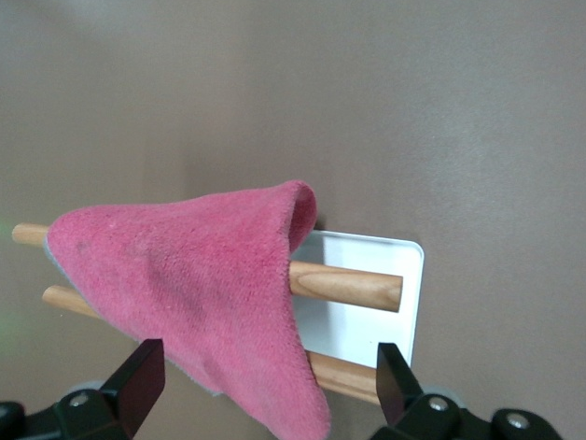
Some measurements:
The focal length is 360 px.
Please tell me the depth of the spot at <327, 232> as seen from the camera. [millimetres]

283 millimetres

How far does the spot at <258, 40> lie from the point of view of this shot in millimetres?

350 millimetres

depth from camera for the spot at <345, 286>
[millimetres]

148 millimetres

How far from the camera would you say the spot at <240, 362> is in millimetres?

174 millimetres

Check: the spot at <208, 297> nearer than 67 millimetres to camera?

nope

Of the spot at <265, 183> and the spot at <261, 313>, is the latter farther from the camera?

nope

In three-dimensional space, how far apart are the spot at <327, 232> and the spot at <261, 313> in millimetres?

137 millimetres

